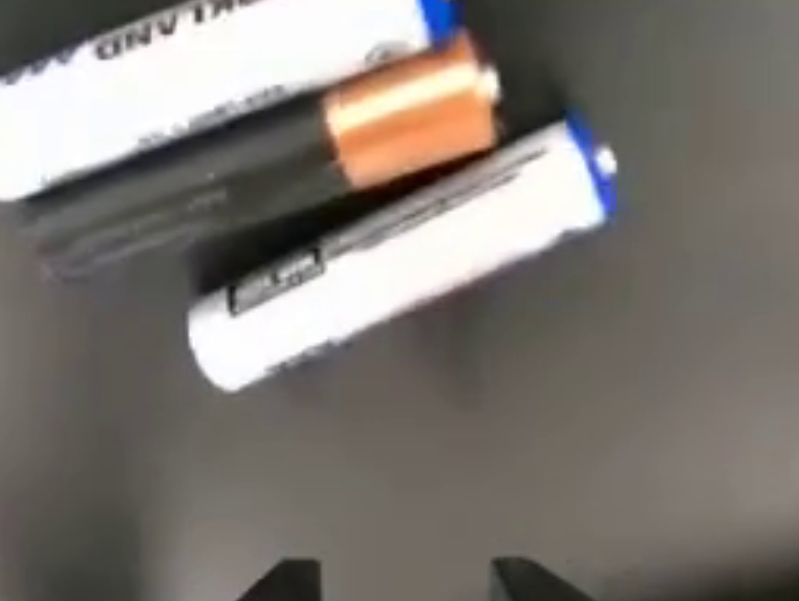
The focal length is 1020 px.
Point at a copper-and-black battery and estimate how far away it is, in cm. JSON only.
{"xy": [404, 121], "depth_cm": 8.3}
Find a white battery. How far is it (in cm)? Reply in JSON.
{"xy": [347, 4], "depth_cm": 7.7}
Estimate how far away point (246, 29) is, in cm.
7.9
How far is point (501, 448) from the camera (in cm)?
12.4
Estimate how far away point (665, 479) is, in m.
0.129
